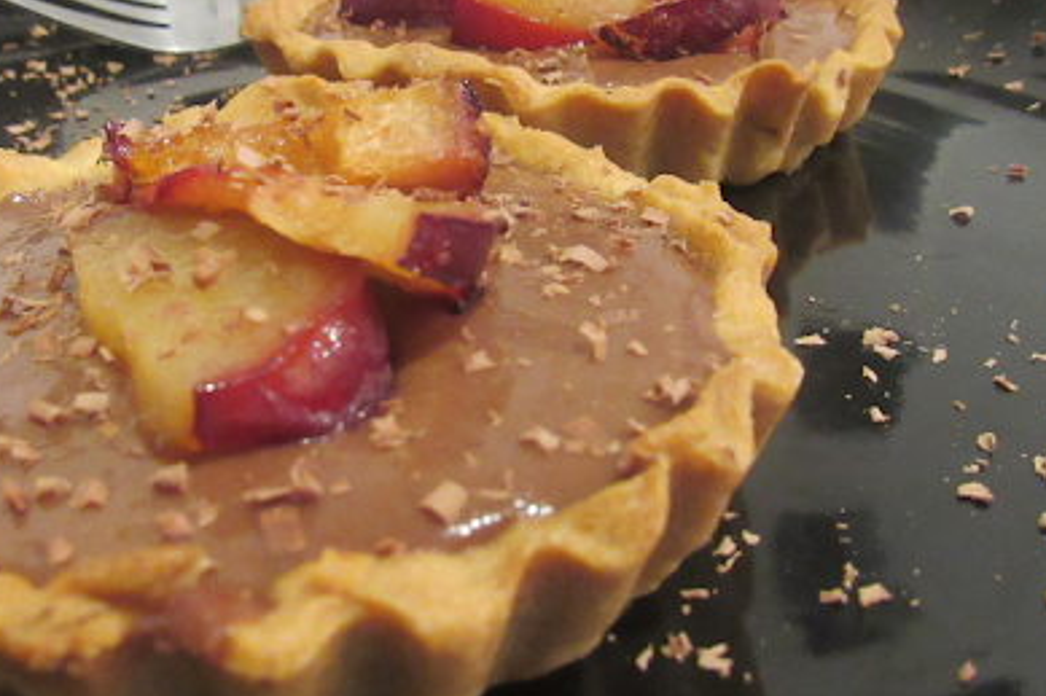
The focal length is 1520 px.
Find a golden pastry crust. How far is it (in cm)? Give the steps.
Location: (625, 116)
Edge pixels: (243, 30), (877, 79)
Apparent size = √((877 - 243)² + (79 - 30)²) = 636 px
True size ≈ 9.0 cm
Distance from the camera = focal length · true size / apparent size = 1520 · 9.0 / 636 = 21.5 cm
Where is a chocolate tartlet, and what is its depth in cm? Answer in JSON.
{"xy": [138, 544], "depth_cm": 13.4}
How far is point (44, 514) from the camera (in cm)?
13.6
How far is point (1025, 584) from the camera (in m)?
0.152
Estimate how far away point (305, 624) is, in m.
0.128
